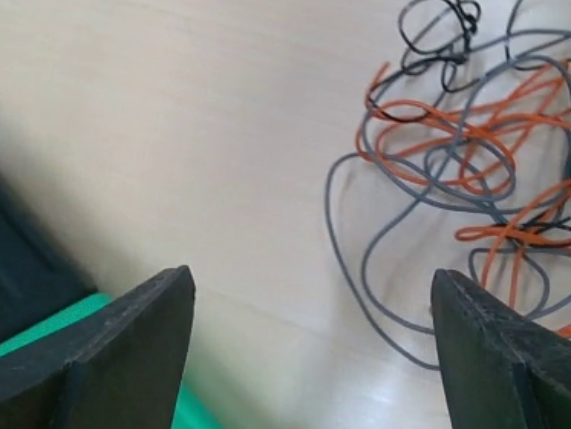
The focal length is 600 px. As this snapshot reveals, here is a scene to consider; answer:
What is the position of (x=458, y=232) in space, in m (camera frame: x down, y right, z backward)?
(0.007, 0.069, -0.233)

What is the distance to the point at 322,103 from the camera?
0.258 m

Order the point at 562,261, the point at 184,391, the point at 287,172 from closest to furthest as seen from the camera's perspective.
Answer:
the point at 562,261, the point at 184,391, the point at 287,172

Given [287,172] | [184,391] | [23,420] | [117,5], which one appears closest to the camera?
[23,420]

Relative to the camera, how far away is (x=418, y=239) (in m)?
0.239

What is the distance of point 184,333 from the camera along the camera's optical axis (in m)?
0.144

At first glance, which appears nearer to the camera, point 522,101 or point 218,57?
point 522,101

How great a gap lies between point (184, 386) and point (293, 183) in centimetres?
9.4

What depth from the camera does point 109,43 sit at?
0.296 metres

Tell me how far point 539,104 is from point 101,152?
0.649ft

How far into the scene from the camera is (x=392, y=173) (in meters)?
0.244

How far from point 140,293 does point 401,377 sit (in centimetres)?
14.4

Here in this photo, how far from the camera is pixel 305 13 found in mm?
264

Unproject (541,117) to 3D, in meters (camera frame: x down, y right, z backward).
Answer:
(-0.038, 0.100, -0.226)

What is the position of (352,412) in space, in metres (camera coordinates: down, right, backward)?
(0.081, 0.028, -0.242)

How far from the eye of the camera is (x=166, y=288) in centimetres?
13.0

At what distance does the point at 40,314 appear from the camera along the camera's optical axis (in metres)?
0.237

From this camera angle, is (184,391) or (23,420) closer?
(23,420)

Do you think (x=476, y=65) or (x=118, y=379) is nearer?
(x=118, y=379)

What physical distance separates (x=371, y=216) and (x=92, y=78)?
15.4cm

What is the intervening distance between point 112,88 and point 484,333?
0.241 meters

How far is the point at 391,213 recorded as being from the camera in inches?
9.61
